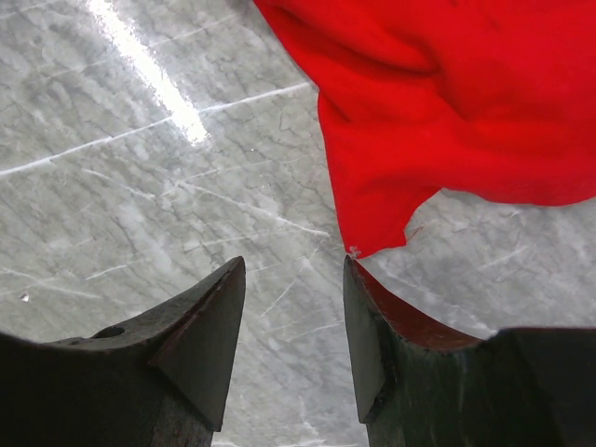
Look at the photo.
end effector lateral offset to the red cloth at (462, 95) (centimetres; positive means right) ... 8
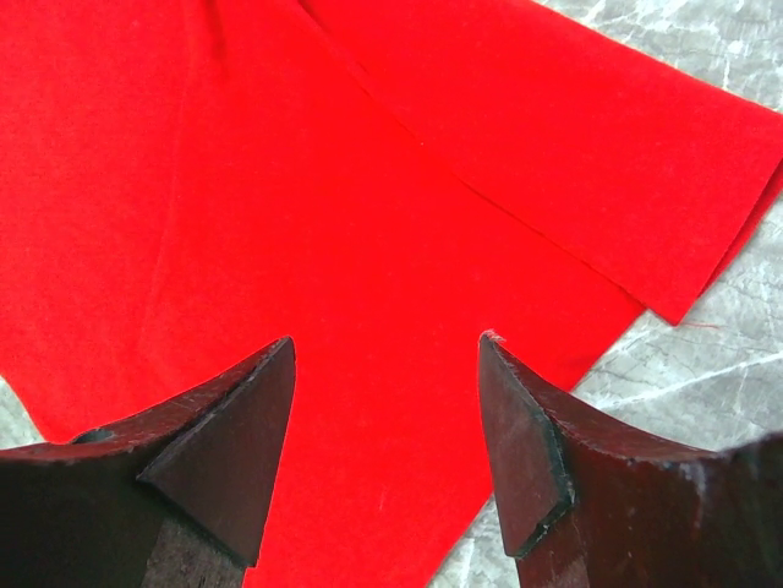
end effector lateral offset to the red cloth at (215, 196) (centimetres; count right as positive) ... -11
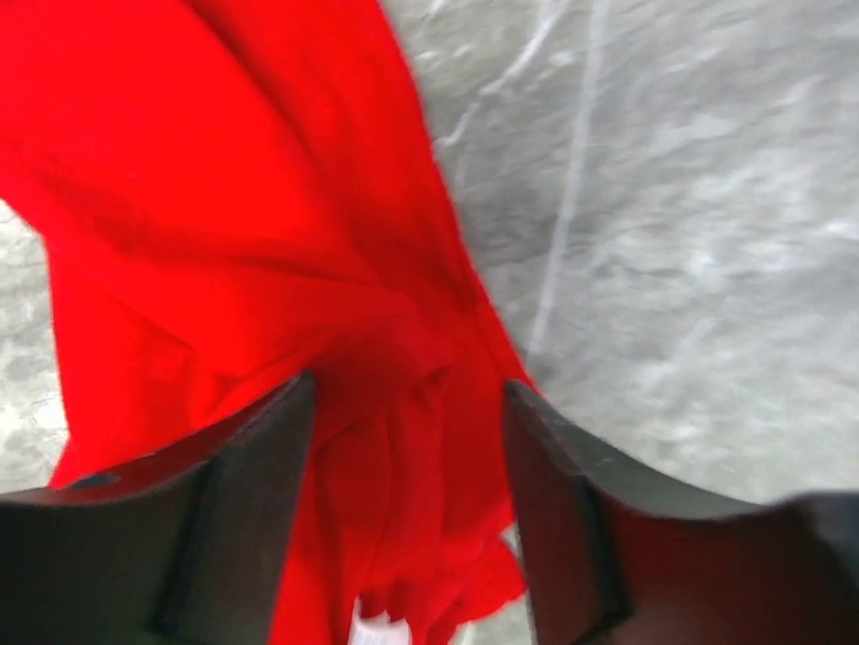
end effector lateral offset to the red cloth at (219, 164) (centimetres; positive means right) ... -5
